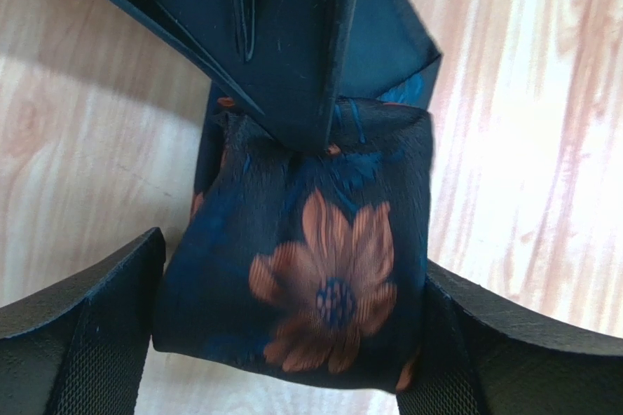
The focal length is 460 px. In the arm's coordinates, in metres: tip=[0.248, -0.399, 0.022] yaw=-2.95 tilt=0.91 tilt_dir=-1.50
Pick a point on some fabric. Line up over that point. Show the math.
Fabric: pixel (297, 270)
Where the gripper would land: (268, 244)
Error right in the picture ~ -0.001 m
Error up in the picture ~ -0.001 m
Picture right, in the arm's axes = (cos(yaw), sin(yaw)) = (cos(-2.95), sin(-2.95)) = (-0.982, -0.190)
Picture up, in the arm's axes = (-sin(yaw), cos(yaw)) = (0.190, -0.982)
Move = error right * picture right + error up * picture up = -0.001 * (-0.982, -0.190) + (-0.001) * (0.190, -0.982) = (0.001, 0.001) m
Goal = tip + move = (0.248, -0.399) + (0.001, 0.001) = (0.249, -0.398) m
Distance to move = sqrt(0.001**2 + 0.001**2) = 0.001 m
Lined up before the move (within 0.02 m)? 0.001 < 0.02, so yes
